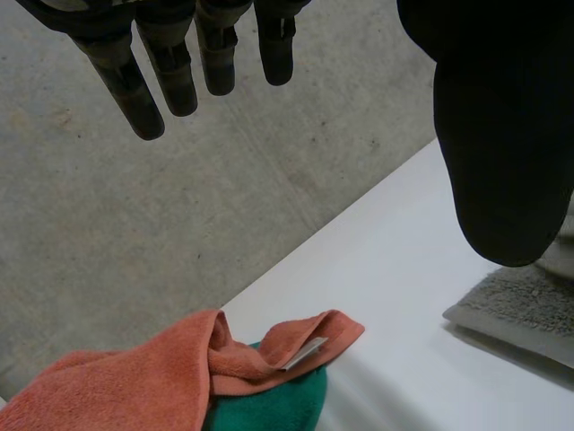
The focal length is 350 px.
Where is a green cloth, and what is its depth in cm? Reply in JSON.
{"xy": [268, 408], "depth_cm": 26.9}
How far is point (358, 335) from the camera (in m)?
0.327
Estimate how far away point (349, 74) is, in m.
0.716
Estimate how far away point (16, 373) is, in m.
0.546
